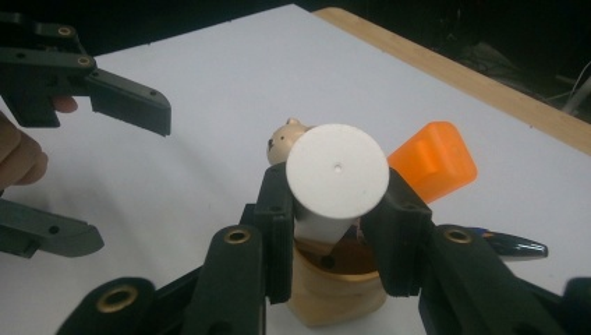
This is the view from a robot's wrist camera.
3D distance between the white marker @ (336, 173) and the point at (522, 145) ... 308 millimetres.
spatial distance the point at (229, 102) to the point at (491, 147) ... 270 millimetres.
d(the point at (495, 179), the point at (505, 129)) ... 82 millimetres.
